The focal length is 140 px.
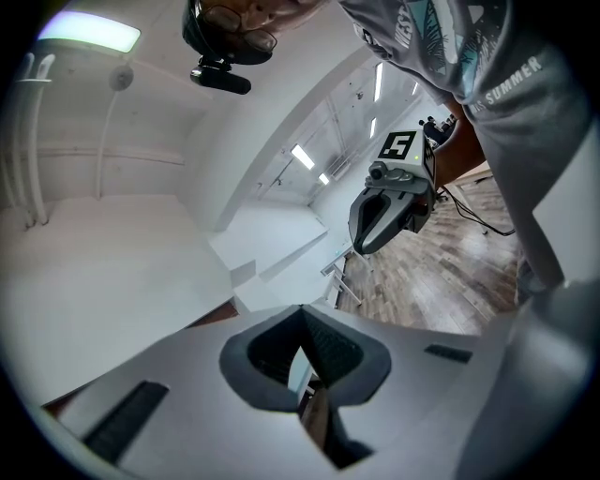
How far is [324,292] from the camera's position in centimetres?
161.2

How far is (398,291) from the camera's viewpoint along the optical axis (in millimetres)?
1566

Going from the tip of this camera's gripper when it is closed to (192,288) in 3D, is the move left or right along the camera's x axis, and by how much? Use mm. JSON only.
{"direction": "left", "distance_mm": 948}

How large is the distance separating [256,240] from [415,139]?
2.212 m

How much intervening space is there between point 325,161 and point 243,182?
14.306ft

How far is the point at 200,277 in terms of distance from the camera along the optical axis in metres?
1.171

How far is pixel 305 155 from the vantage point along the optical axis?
8.898 feet

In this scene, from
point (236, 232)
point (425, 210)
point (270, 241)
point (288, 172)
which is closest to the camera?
point (425, 210)

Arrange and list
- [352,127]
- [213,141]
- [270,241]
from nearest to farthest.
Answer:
[213,141]
[270,241]
[352,127]

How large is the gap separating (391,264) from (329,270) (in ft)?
4.955

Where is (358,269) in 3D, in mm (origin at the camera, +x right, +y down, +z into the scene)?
(1551, 826, 3452)

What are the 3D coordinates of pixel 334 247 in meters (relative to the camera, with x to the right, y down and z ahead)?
(1.341, 0.354, 5.222)

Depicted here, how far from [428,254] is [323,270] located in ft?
6.937

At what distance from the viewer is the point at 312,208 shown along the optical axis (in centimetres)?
572.2

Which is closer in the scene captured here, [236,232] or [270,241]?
[236,232]

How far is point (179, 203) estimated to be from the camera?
1527 mm

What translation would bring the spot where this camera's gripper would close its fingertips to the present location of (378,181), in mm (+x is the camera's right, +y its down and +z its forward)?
(117, -142, 87)

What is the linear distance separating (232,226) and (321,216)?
4114mm

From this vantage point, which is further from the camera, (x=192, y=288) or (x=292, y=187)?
(x=292, y=187)

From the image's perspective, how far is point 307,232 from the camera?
4000 millimetres

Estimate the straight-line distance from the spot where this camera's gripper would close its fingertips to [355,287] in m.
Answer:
3.044

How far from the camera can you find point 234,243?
1.527m

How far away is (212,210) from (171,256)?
2.050ft

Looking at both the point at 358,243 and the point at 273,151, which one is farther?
the point at 273,151

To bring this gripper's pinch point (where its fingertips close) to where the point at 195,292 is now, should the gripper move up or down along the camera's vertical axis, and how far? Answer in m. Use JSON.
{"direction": "down", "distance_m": 0.436}

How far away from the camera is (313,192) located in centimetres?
556.6

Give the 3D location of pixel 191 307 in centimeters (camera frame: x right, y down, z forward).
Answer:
(-87.7, 58.0, 93.3)
